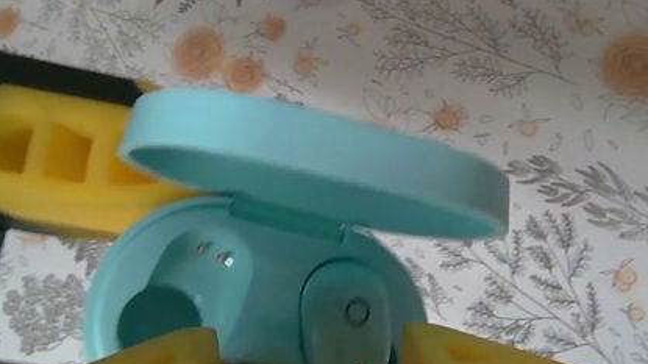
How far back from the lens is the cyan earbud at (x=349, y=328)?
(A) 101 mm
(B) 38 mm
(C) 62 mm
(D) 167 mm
A
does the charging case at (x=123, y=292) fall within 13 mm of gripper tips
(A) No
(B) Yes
A
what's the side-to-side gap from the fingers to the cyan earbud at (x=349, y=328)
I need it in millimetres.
right 7 mm
